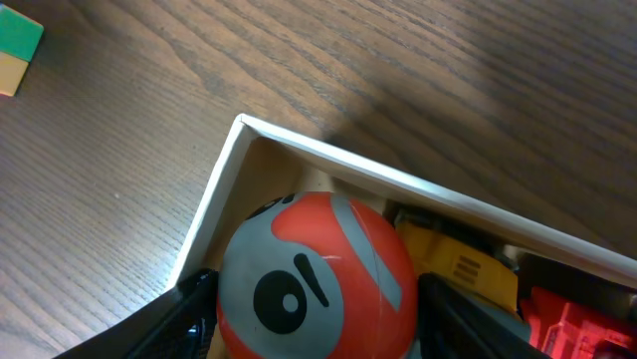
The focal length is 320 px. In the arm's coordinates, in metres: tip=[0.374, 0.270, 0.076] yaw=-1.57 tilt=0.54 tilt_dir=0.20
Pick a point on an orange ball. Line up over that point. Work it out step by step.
Orange ball: pixel (317, 297)
Going straight down, the gripper lands at: (314, 296)
Gap right in the image ≈ 0.003 m
Gap up in the image ≈ 0.004 m
Image right, in the arm's axes = (cos(yaw), sin(yaw)) = (cos(-1.57), sin(-1.57)) = (0.001, -1.000)
Image up, in the arm's axes = (-sin(yaw), cos(yaw)) = (1.000, 0.001)
Move = gap right * image right + gap up * image up = 0.003 * (0.001, -1.000) + 0.004 * (1.000, 0.001) = (0.004, -0.003) m
Goal = tip + move = (0.374, 0.270) + (0.004, -0.003) = (0.378, 0.267) m
Length of the move = sqrt(0.004^2 + (-0.003)^2) = 0.005 m
Lined up before the move (within 0.02 m)? 0.005 < 0.02, so yes
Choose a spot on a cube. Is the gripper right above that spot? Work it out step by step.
Cube: pixel (21, 30)
Going straight down, the gripper lands at: (314, 296)
Gap right in the image ≈ -0.187 m
Gap up in the image ≈ 0.130 m
Image right, in the arm's axes = (cos(yaw), sin(yaw)) = (cos(-1.57), sin(-1.57)) = (0.001, -1.000)
Image up, in the arm's axes = (-sin(yaw), cos(yaw)) = (1.000, 0.001)
Move = gap right * image right + gap up * image up = -0.187 * (0.001, -1.000) + 0.130 * (1.000, 0.001) = (0.130, 0.187) m
Goal = tip + move = (0.374, 0.270) + (0.130, 0.187) = (0.504, 0.457) m
Length of the move = sqrt(0.130^2 + 0.187^2) = 0.228 m
Lined up (within 0.02 m)? 0.228 >= 0.02, so no
